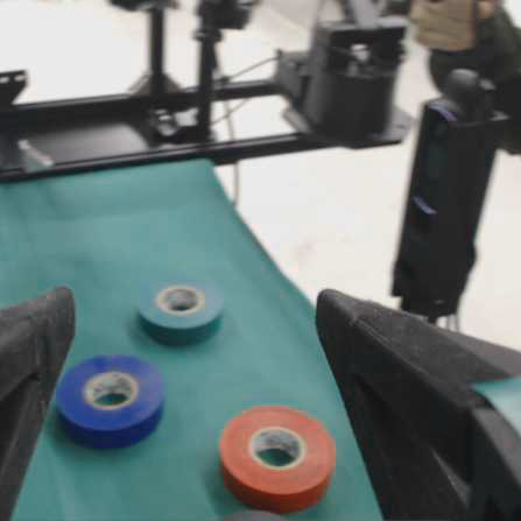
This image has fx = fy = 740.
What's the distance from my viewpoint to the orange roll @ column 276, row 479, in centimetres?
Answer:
46.2 cm
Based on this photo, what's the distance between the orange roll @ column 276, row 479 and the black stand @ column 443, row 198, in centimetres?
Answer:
19.8 cm
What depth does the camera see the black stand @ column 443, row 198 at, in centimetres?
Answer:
40.1 cm
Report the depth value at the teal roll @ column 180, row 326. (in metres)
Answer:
0.585 m
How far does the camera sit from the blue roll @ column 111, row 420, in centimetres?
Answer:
49.8 cm
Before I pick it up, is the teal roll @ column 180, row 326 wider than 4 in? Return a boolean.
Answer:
False
